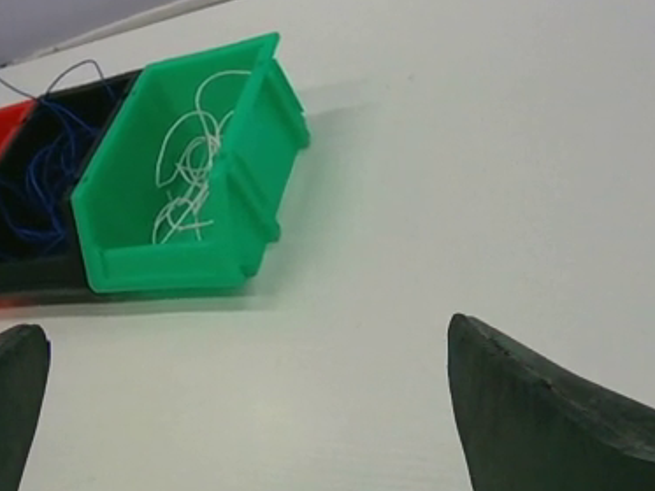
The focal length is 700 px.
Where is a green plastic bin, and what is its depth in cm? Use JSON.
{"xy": [208, 242], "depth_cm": 41.9}
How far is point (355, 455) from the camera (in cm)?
34.0
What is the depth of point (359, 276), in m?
0.412
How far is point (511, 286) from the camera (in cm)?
36.1
